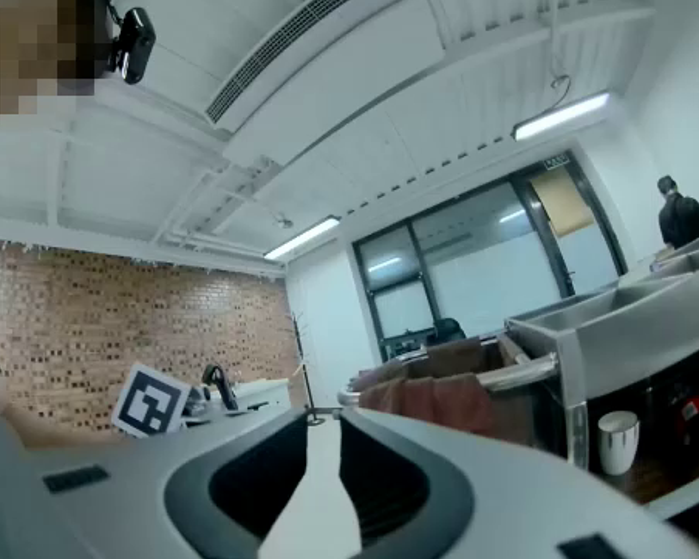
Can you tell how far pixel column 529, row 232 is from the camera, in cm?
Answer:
approximately 285.1 cm
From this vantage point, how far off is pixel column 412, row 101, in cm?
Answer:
approximately 188.5 cm
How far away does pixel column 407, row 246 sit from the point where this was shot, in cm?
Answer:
approximately 361.7 cm
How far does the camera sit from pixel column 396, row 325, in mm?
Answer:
approximately 3482 mm
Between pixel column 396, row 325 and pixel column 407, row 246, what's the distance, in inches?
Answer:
approximately 48.4 in
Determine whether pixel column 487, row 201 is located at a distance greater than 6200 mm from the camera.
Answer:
no
